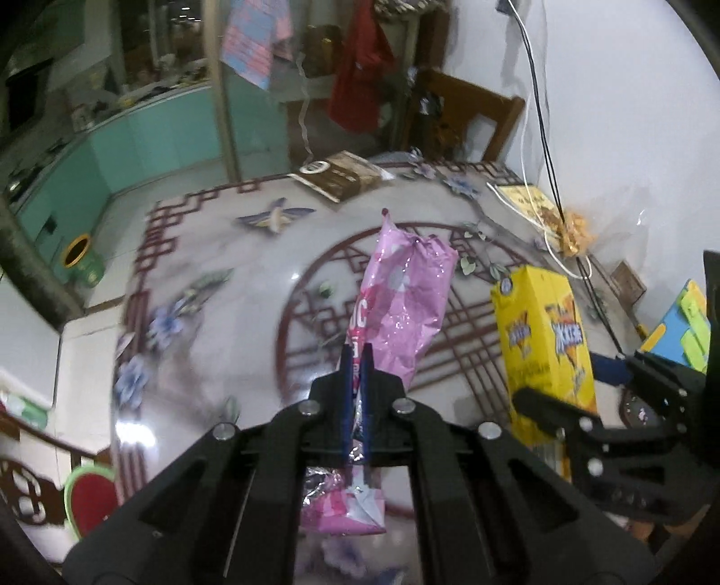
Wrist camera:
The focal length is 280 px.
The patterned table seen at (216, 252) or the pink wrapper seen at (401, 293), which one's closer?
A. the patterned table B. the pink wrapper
B
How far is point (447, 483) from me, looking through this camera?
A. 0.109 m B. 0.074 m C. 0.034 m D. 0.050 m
D
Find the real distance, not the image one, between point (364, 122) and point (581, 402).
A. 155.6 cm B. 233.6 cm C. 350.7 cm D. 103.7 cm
D
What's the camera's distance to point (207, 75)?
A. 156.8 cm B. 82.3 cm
A
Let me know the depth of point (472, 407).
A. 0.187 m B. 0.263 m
B
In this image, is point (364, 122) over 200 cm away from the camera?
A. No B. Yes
A
